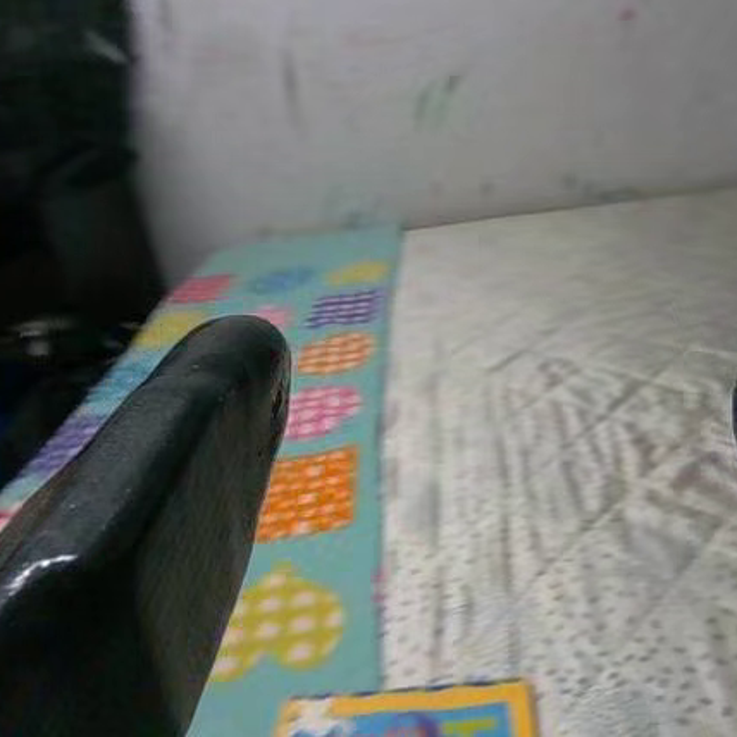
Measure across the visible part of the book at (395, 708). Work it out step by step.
Real size ≈ 17.9 cm
Opposite edges: (283, 708), (531, 708)
Apparent size = 531 - 283 = 248 px
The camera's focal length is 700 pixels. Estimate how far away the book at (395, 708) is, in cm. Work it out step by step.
Depth = focal length · real size / apparent size = 700 · 17.9 / 248 = 50.5 cm
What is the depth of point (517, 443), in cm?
77.3
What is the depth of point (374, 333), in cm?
107.0
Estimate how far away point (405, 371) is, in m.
0.953
